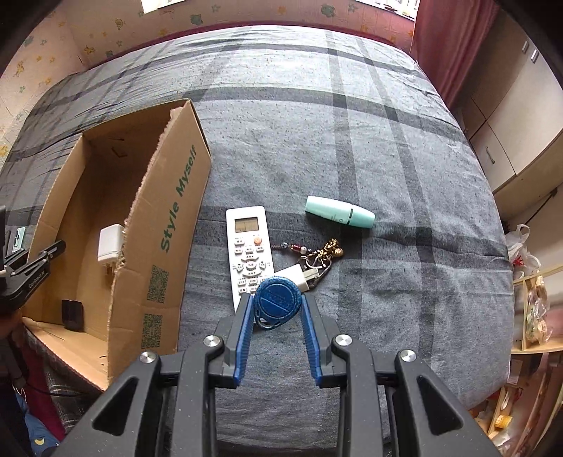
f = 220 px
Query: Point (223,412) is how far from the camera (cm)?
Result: 18.3 cm
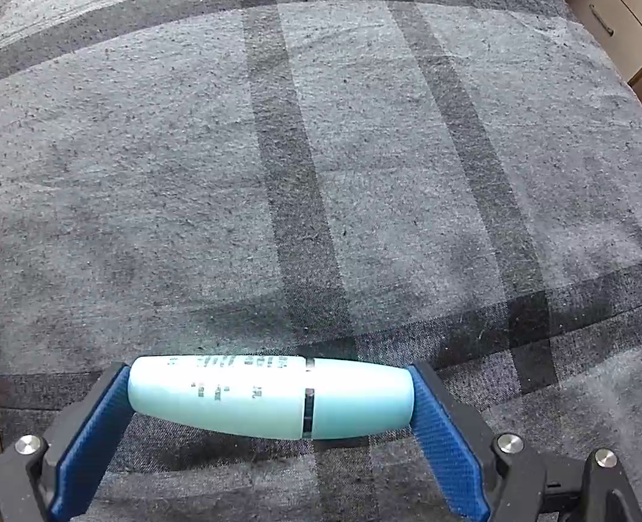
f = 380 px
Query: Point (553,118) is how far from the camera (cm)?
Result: 22.9 cm
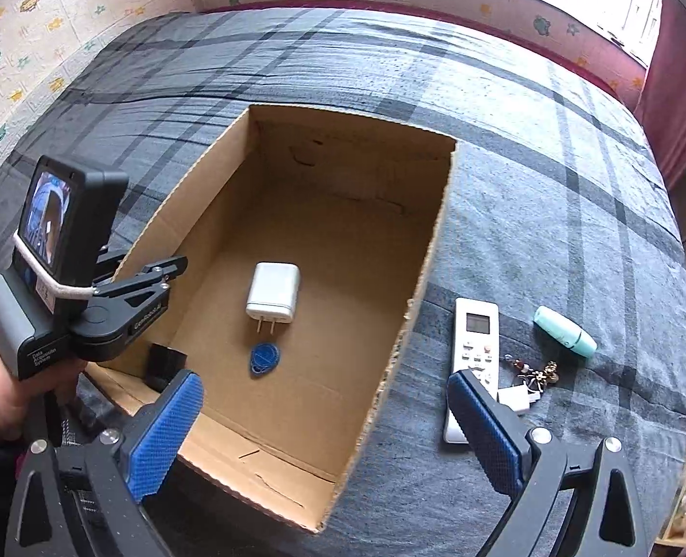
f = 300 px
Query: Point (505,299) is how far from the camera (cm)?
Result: 28.3 cm
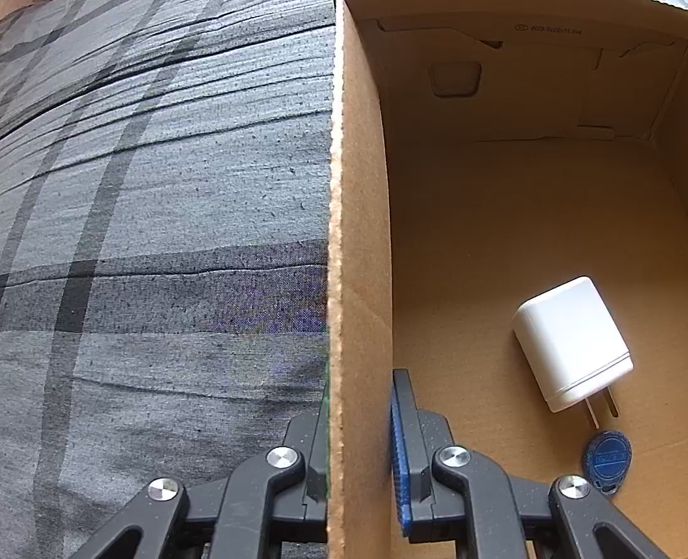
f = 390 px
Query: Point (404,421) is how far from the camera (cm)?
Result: 9.3 cm
